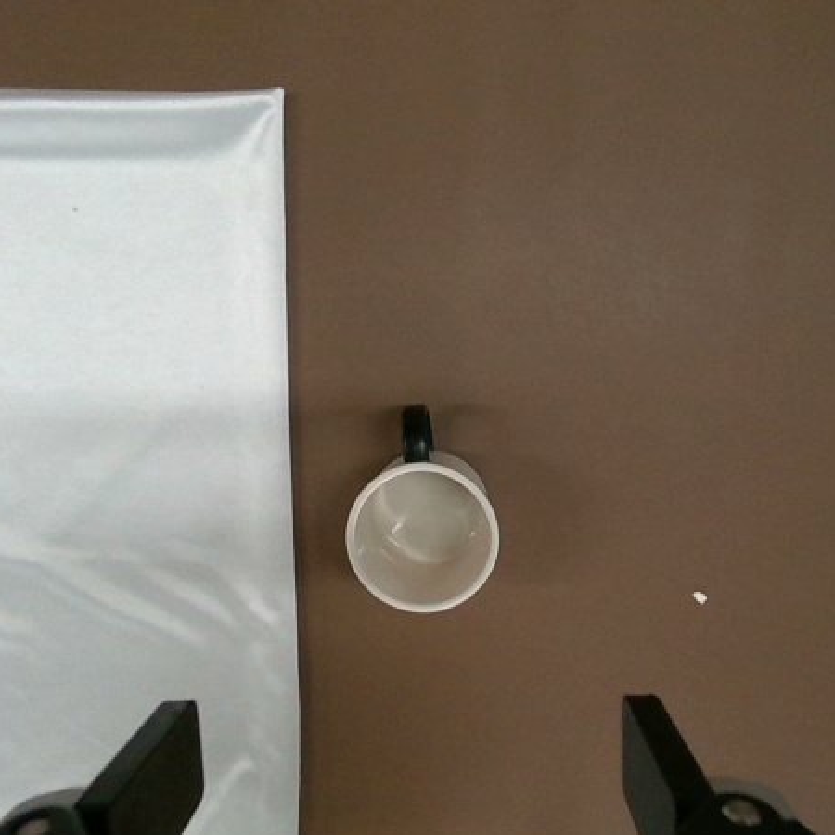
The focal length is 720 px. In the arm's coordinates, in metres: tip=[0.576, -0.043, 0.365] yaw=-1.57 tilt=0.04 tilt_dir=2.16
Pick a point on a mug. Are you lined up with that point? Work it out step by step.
Mug: at (423, 537)
Going straight down, the gripper lands at: (454, 480)
Offset right in the picture ≈ -0.027 m
Offset up in the picture ≈ -0.058 m
Picture right, in the arm's axes = (cos(yaw), sin(yaw)) = (cos(-1.57), sin(-1.57)) = (0.001, -1.000)
Picture up, in the arm's axes = (-sin(yaw), cos(yaw)) = (1.000, 0.001)
Move = offset right × picture right + offset up × picture up = -0.027 × (0.001, -1.000) + (-0.058) × (1.000, 0.001) = (-0.058, 0.027) m
Goal = tip + move = (0.576, -0.043) + (-0.058, 0.027) = (0.518, -0.016) m
Length of the move = √((-0.058)² + 0.027²) = 0.064 m
Lined up (within 0.02 m)? 0.064 ≥ 0.02, so no
